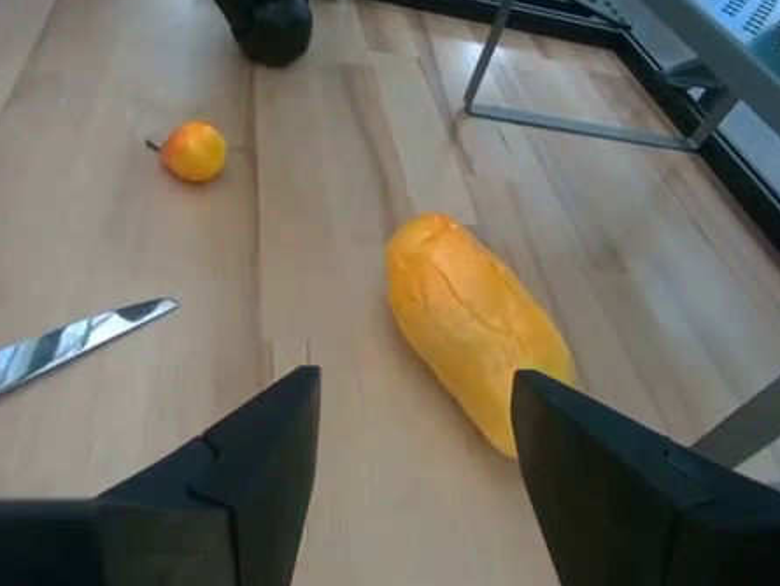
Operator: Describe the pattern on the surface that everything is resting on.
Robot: It has a wood-grain pattern of light and darker brown strips.
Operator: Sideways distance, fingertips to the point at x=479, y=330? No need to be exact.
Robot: right: 3 cm
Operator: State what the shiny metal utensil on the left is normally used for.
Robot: Cutting or spreading food
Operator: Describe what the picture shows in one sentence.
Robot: A gripper's two dark jaws reach over a wooden surface holding a long yellow-orange item, a small red-and-yellow fruit with a stem, and a shiny metal blade.
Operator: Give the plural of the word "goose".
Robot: Geese
